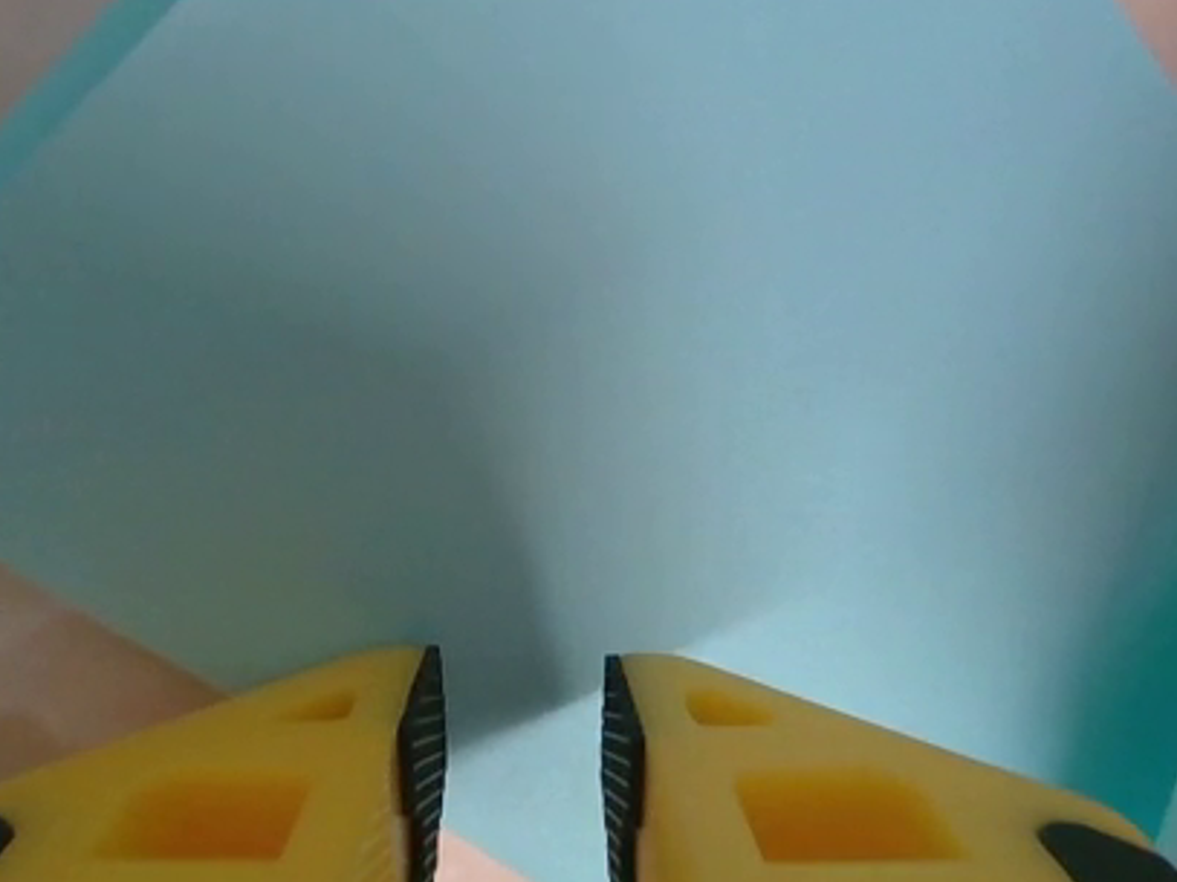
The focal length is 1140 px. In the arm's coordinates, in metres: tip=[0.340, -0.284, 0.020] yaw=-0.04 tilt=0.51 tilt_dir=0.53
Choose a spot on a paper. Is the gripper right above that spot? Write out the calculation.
Paper: pixel (634, 206)
Spot straight below the gripper: (503, 680)
Offset right in the picture ≈ 0.011 m
Offset up in the picture ≈ 0.040 m
Picture right, in the arm's axes = (cos(yaw), sin(yaw)) = (cos(-0.04), sin(-0.04)) = (0.999, -0.040)
Picture up, in the arm's axes = (-sin(yaw), cos(yaw)) = (0.040, 0.999)
Move = offset right * picture right + offset up * picture up = 0.011 * (0.999, -0.040) + 0.040 * (0.040, 0.999) = (0.013, 0.040) m
Goal = tip + move = (0.340, -0.284) + (0.013, 0.040) = (0.353, -0.244) m
Distance to move = sqrt(0.013^2 + 0.040^2) = 0.042 m
Lined up (within 0.02 m)? 0.042 >= 0.02, so no
